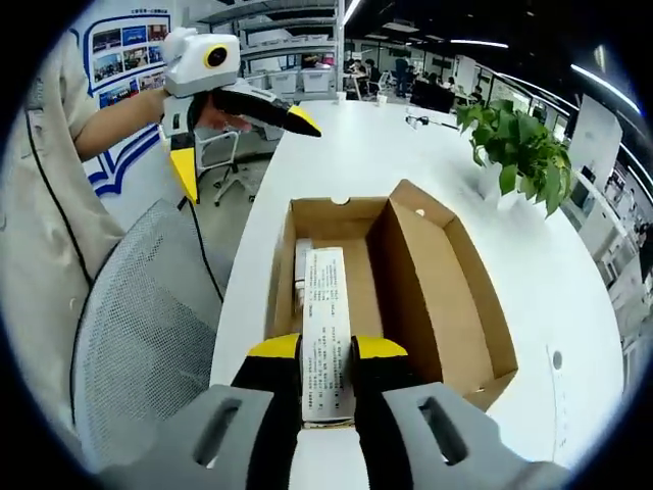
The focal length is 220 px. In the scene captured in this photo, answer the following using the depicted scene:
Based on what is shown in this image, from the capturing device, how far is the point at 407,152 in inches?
25.67

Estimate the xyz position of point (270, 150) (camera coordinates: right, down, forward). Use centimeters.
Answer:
(-60.5, -96.6, 209.9)

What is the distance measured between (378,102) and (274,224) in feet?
4.117

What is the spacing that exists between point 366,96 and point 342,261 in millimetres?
5309

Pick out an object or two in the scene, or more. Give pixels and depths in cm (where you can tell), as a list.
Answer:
- open cardboard shoe box (449, 296): 23.6 cm
- white table (571, 276)
- box lid (434, 272): 24.9 cm
- long white carton (327, 332): 11.4 cm
- potted plant (519, 149)

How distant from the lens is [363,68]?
4126 millimetres

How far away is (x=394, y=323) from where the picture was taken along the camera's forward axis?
0.871 ft

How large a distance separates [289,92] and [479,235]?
2.125m

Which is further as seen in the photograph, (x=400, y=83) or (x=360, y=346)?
(x=400, y=83)

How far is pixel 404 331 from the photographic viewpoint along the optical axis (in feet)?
0.774

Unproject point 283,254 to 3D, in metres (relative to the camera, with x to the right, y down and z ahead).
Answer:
(-0.053, 0.016, 0.254)

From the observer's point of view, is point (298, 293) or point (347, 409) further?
point (298, 293)

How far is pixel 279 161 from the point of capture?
592 mm

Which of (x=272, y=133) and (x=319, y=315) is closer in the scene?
(x=319, y=315)

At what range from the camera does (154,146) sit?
1164 mm

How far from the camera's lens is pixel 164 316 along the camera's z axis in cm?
21.9

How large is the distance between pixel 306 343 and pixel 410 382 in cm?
6.3

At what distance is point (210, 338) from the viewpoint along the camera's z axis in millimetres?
281
